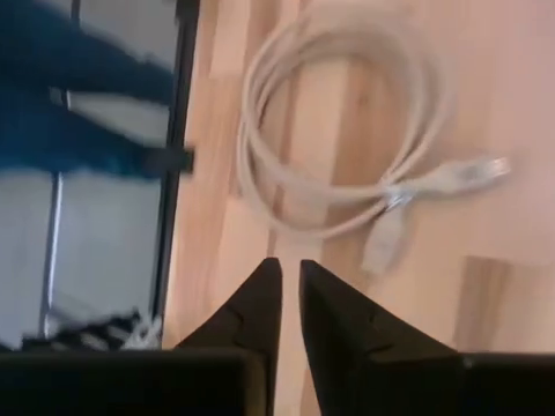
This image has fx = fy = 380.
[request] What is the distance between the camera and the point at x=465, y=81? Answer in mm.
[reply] 238
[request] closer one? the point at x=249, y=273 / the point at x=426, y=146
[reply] point at x=426, y=146
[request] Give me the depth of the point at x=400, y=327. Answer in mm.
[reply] 68
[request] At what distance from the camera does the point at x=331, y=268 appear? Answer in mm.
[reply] 274
